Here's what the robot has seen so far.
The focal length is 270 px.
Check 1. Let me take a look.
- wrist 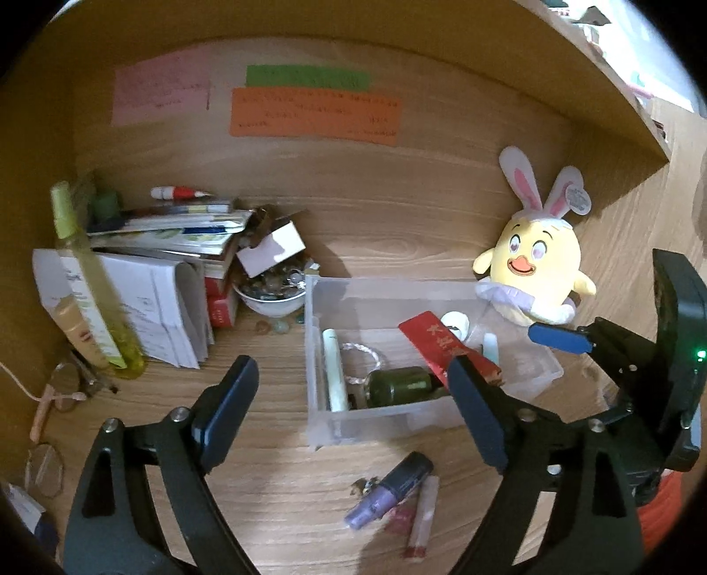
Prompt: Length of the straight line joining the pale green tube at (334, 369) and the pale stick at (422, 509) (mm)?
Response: 160 mm

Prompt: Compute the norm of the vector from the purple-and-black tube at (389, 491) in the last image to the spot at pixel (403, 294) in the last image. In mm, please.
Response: 216 mm

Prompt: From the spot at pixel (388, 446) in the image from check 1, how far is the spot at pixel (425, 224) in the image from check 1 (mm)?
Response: 307 mm

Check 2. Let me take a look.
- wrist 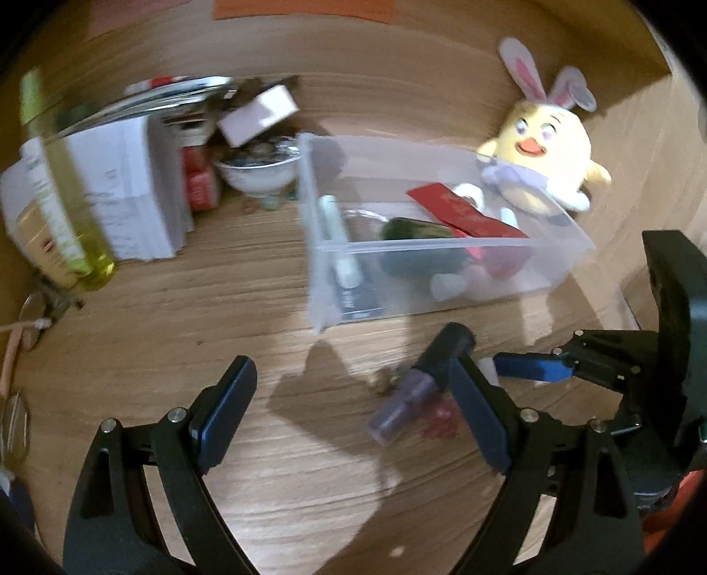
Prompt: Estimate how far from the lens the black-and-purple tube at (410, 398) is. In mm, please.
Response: 136 mm

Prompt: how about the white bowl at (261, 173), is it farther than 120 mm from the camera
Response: yes

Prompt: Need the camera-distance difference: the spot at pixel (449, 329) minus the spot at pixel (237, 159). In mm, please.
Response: -58 mm

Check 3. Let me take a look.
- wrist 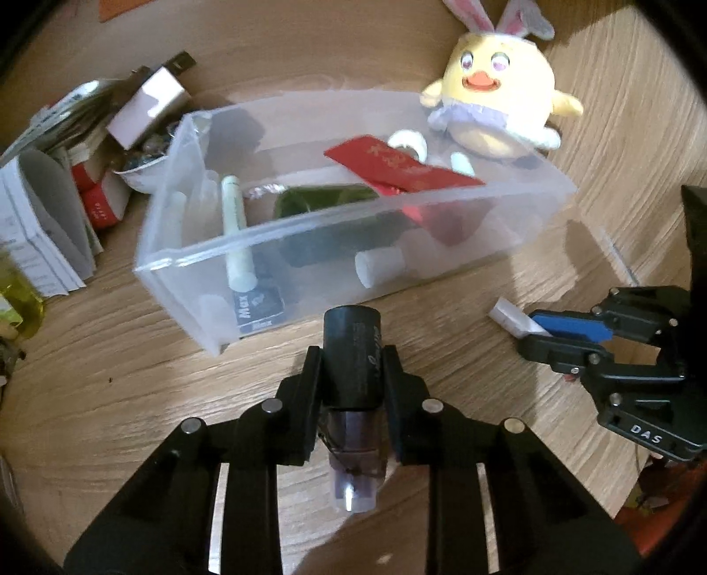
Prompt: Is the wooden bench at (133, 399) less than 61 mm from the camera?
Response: no

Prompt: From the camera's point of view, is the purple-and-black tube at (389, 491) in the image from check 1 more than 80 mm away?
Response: yes

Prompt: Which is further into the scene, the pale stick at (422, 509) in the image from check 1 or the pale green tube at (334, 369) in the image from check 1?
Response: the pale green tube

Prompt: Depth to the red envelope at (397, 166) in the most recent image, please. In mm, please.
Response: 194 mm

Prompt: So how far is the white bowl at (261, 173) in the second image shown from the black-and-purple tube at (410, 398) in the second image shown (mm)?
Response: 226 mm

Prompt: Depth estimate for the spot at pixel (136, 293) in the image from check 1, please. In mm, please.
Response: 190 mm

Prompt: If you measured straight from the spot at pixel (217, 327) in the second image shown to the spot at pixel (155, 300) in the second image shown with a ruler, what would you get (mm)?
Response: 68 mm

